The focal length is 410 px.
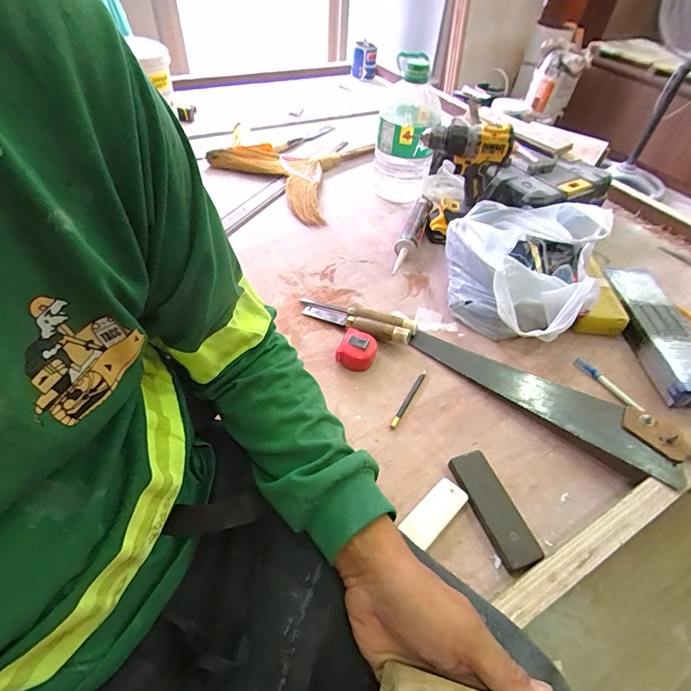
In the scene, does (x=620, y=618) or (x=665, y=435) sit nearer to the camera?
(x=665, y=435)

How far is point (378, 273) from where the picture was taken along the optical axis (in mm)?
878

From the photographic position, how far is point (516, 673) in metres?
0.27

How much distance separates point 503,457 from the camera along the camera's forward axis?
605 millimetres

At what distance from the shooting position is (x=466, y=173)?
89.1 centimetres

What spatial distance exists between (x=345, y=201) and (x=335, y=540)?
0.93 meters

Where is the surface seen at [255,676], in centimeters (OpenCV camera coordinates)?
(-7.0, 25.8, 31.6)

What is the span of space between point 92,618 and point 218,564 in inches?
4.35

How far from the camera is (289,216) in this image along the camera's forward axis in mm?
1009

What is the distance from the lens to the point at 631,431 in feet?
1.95

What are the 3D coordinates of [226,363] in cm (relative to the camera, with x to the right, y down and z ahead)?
(-11.1, 1.7, 37.9)

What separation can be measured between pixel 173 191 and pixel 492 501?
51.9cm

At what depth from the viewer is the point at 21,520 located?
0.748 feet

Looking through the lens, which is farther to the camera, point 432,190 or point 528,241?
point 432,190

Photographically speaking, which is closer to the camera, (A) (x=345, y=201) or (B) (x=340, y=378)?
(B) (x=340, y=378)

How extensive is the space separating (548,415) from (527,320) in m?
0.19

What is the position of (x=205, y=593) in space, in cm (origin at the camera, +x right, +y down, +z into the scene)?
(-11.9, 21.1, 34.5)

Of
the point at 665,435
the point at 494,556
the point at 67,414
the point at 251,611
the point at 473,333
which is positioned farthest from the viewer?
the point at 473,333

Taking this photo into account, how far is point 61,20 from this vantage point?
0.18 meters

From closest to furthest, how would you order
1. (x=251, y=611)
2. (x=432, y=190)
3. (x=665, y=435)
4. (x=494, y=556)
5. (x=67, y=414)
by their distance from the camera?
1. (x=67, y=414)
2. (x=251, y=611)
3. (x=494, y=556)
4. (x=665, y=435)
5. (x=432, y=190)

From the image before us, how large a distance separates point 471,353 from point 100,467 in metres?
0.59

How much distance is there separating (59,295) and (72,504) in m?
0.13

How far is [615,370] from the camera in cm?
73.9
